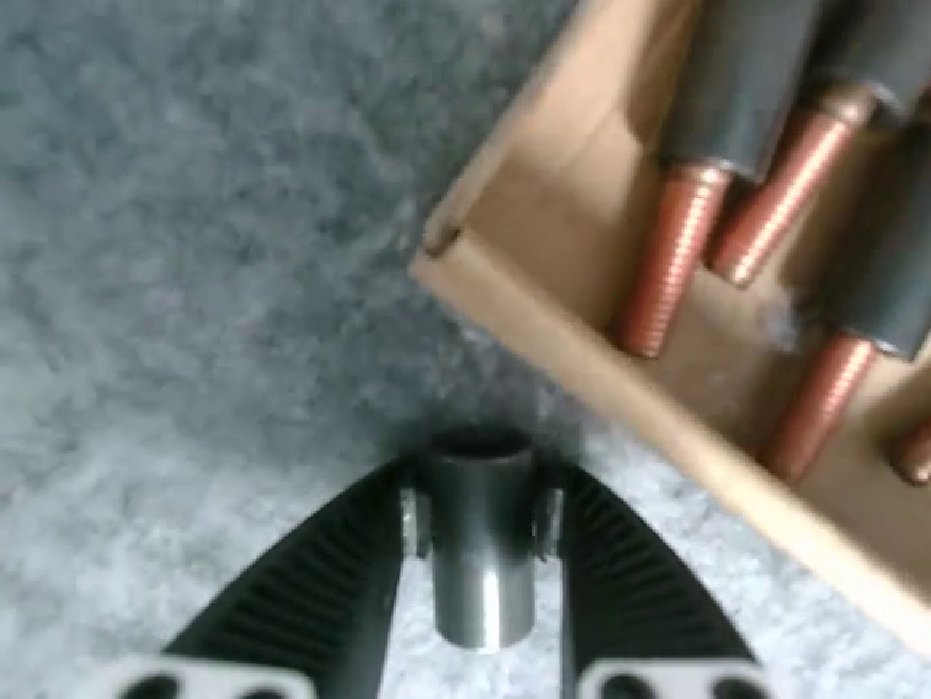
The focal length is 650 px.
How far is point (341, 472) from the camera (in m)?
0.11
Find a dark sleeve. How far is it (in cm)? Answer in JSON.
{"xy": [480, 561], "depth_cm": 10.1}
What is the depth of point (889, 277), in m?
0.09
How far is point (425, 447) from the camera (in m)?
0.11
